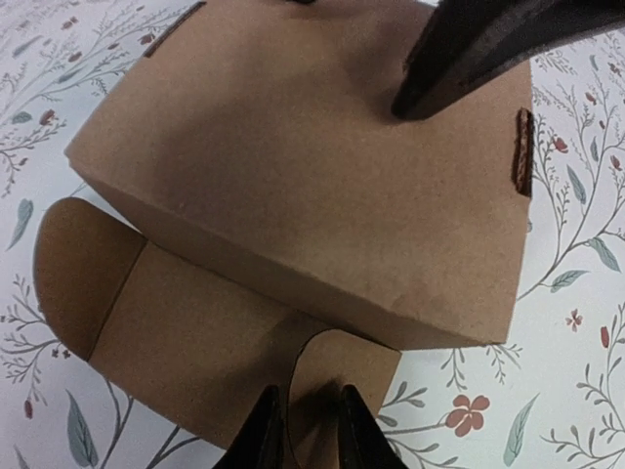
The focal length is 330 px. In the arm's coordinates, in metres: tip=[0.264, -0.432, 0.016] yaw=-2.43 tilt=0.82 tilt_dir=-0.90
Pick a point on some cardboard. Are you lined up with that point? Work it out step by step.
Cardboard: pixel (248, 146)
Spot straight below the gripper: (310, 401)
Gap right in the image ~ -0.015 m
Gap up in the image ~ 0.056 m
Image right, in the arm's axes = (cos(yaw), sin(yaw)) = (cos(-2.43), sin(-2.43)) = (-0.757, -0.653)
Image up, in the arm's axes = (-sin(yaw), cos(yaw)) = (0.653, -0.757)
Move = gap right * image right + gap up * image up = -0.015 * (-0.757, -0.653) + 0.056 * (0.653, -0.757) = (0.048, -0.033) m
Target = tip + move = (0.264, -0.432) + (0.048, -0.033) = (0.312, -0.465) m
Length of the move = sqrt(0.048**2 + (-0.033)**2) = 0.058 m
Lined up (within 0.02 m)? 0.058 >= 0.02, so no
